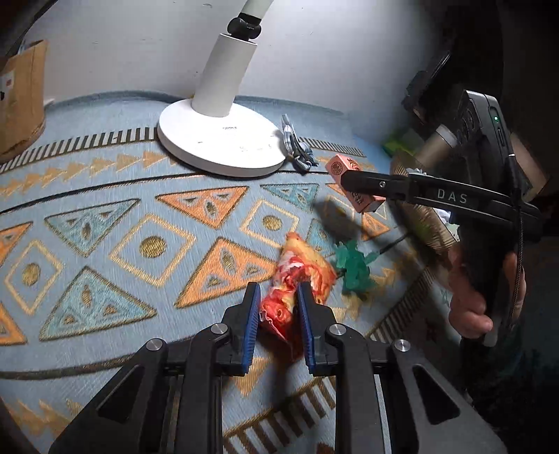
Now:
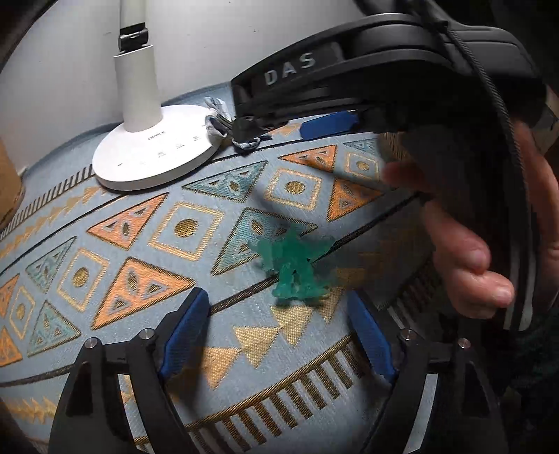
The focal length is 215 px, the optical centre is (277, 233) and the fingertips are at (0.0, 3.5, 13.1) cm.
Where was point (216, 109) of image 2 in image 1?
[291, 128]
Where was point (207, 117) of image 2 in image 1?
[286, 133]
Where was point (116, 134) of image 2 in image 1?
[183, 109]
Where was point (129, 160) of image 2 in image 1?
[209, 141]
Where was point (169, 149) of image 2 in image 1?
[248, 148]
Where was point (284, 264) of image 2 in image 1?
[350, 264]
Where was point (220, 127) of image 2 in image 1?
[293, 145]
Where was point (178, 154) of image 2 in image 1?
[258, 156]
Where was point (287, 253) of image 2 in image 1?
[352, 256]
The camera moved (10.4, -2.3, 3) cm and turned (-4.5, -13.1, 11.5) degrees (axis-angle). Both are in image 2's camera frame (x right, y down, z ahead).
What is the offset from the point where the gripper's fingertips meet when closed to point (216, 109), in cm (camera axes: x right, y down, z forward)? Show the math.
Same point in image 1: (291, 128)
Lens distortion: too large to triangulate
Estimated depth ~ 18.9 cm
Right of the camera ~ -6.3 cm
Down from the camera ~ -12.7 cm
Offset = (right, down, depth) - fingertips = (-6.3, -12.7, 18.9) - (0.0, 3.5, 13.1) = (-6.3, -16.2, 5.8) cm
If I closed now, would that point be between the fingertips? no
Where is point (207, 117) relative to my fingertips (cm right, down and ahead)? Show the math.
Same point in image 1: (286, 133)
Lens distortion: too large to triangulate
Estimated depth ~ 17.9 cm
Right of the camera ~ -6.8 cm
Down from the camera ~ -11.3 cm
Offset = (right, down, depth) - fingertips = (-6.8, -11.3, 17.9) - (0.0, 3.5, 13.1) = (-6.8, -14.8, 4.8) cm
If I closed now, would that point be between the fingertips? no
